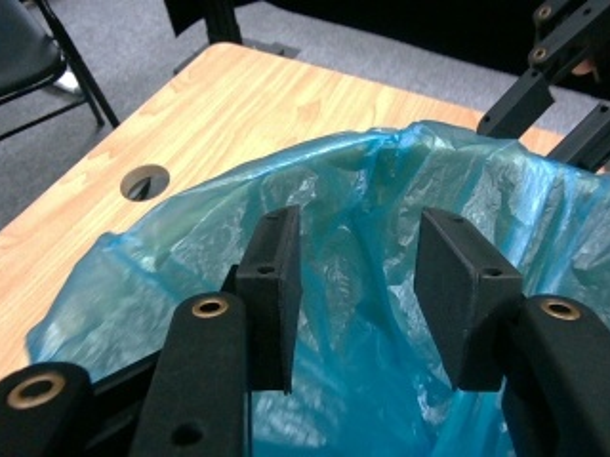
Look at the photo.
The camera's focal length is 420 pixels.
Operator: How far is the point at (x=161, y=193) from where the picture was taken? In mm, please. Digits only.
Robot: 417
Operator: Tell me how far into the scene the point at (x=199, y=160) sits, measured from the camera. In mm, please. Digits only.
Robot: 440
Operator: What is the depth value of the point at (x=122, y=425)? In mm, please. Digits only.
Robot: 62
Operator: what depth is the point at (x=23, y=282) at
In mm, please. Digits only.
Robot: 365
